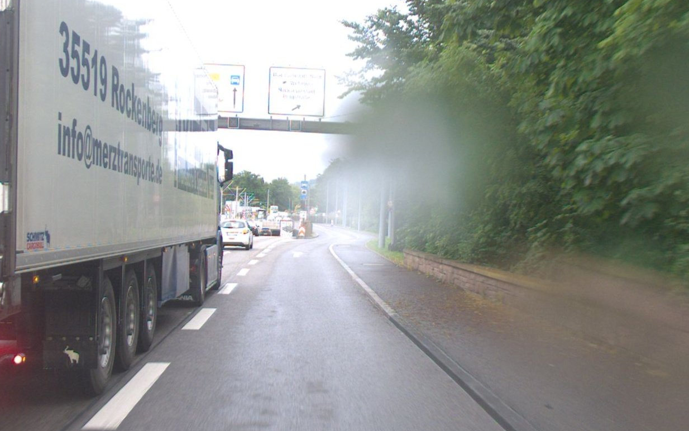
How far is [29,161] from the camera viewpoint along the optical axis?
4.25 meters

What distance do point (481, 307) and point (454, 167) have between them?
7.21 metres

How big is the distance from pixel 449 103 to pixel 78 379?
14.5 m

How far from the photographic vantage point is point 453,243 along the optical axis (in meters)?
23.1

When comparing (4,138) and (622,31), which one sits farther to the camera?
(622,31)

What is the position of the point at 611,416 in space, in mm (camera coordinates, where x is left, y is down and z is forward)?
(-2024, 1453, 6922)

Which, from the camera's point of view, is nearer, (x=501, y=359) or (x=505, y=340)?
(x=501, y=359)

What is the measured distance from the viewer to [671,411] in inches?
279

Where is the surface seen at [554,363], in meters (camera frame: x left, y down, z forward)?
(-2.18, 1.46, 9.46)

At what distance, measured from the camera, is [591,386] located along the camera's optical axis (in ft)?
26.7

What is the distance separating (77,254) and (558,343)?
6.51 meters

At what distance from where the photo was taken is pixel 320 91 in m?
41.7

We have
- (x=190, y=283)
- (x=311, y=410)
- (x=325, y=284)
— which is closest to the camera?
(x=311, y=410)

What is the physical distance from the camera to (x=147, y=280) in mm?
9931

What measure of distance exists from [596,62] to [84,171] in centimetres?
821

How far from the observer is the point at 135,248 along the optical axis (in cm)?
852

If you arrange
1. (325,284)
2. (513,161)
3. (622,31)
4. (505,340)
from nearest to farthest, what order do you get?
1. (622,31)
2. (505,340)
3. (513,161)
4. (325,284)

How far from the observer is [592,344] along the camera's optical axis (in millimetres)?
10729

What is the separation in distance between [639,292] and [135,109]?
688 centimetres

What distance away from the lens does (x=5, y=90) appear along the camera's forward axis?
14.8 feet

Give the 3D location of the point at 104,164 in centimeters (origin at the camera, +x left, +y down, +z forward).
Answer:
(188, -38, 700)

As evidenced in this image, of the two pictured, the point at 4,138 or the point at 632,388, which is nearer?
the point at 4,138

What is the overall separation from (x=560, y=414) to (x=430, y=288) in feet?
41.1
